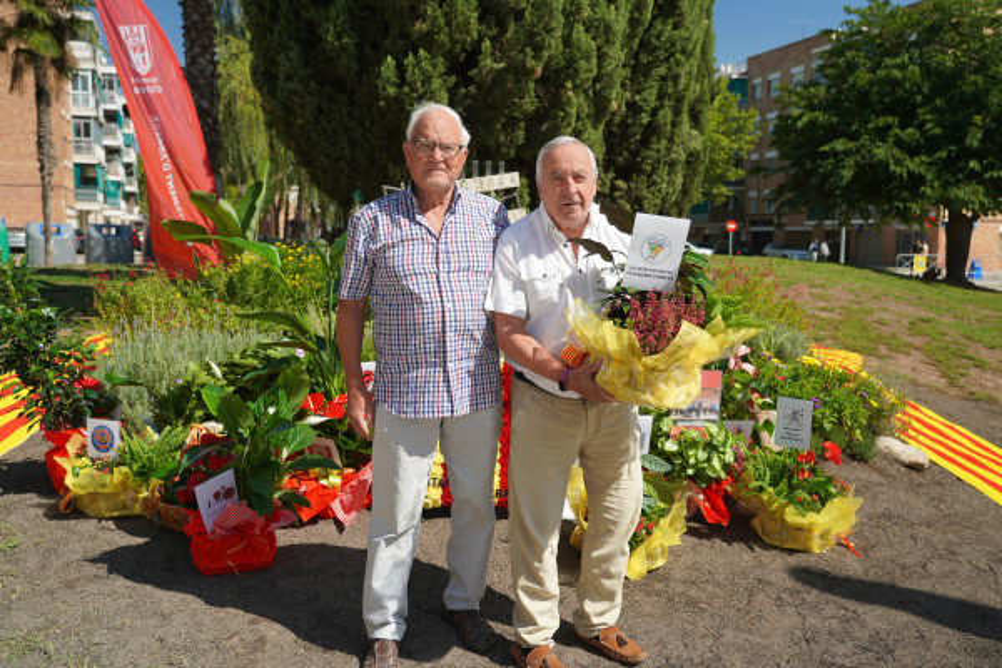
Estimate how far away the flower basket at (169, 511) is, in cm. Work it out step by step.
Edge pixels: (146, 492), (184, 529)
Physical size ≈ 26.8 cm
Size in pixels = √((184 − 146)² + (529 − 492)²) = 53 px
Focal length ≈ 670 px
Depth = focal length × physical size ÷ size in pixels = 670 × 26.8 ÷ 53 = 338.8 cm
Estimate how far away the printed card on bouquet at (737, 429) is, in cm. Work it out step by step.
Edge pixels: (722, 423), (755, 421)
Physical size ≈ 20.0 cm
Size in pixels = √((755 − 722)² + (423 − 421)²) = 33 px
Depth = focal length × physical size ÷ size in pixels = 670 × 20.0 ÷ 33 = 406.1 cm
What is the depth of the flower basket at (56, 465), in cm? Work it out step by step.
Edge pixels: (59, 430), (64, 494)
Physical size ≈ 34.5 cm
Size in pixels = √((64 − 59)² + (494 − 430)²) = 64 px
Depth = focal length × physical size ÷ size in pixels = 670 × 34.5 ÷ 64 = 361.2 cm
